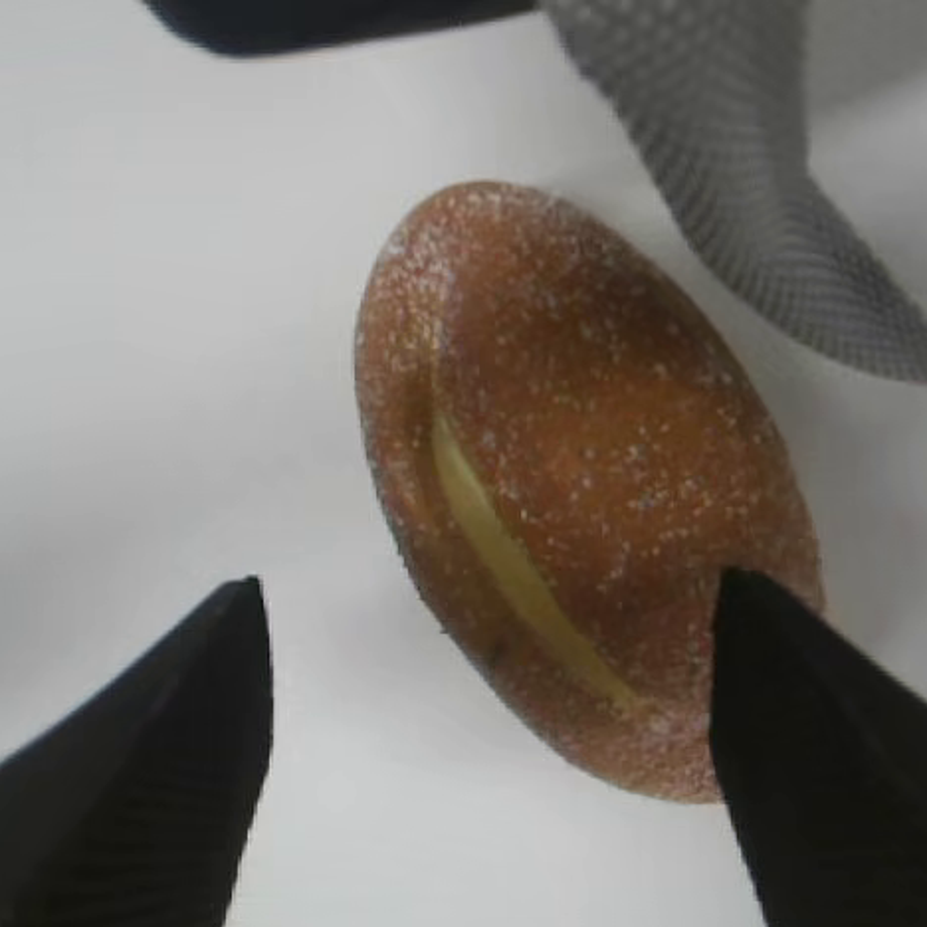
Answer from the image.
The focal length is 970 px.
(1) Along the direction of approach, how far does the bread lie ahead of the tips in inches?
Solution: 1.3 inches
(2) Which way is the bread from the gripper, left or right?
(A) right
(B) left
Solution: (A) right
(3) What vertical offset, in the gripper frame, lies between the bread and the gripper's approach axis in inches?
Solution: Up by 0.4 inches
